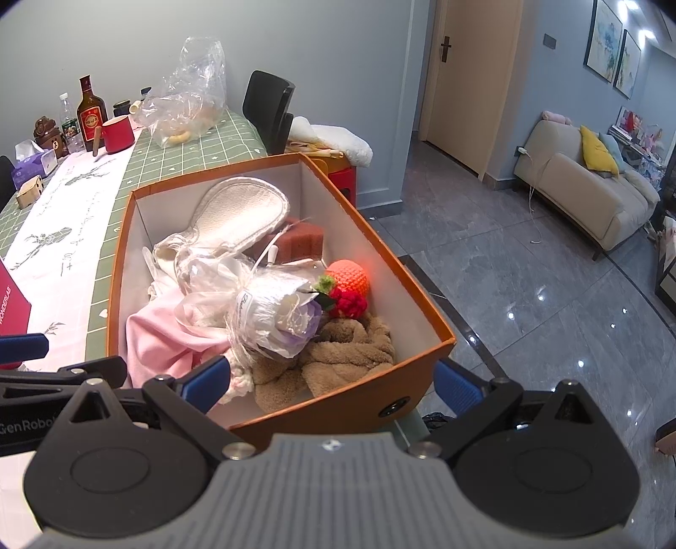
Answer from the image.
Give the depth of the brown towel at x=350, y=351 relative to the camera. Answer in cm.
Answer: Estimated at 23.1 cm.
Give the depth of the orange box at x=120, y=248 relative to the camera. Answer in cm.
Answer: Estimated at 23.1 cm.
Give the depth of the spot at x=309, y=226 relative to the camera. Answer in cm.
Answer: Estimated at 32.8 cm.
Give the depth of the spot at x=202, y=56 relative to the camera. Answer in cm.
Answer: Estimated at 75.9 cm.
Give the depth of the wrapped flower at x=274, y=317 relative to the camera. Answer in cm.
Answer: Estimated at 20.2 cm.
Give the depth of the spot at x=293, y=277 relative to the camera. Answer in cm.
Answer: Estimated at 22.8 cm.
